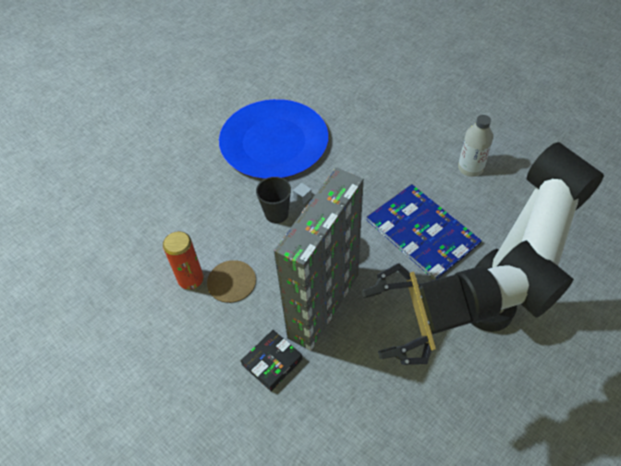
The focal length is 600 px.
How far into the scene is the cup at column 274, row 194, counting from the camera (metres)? 1.29 m.
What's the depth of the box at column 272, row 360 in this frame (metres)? 1.08 m.
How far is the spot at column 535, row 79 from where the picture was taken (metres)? 1.53 m.
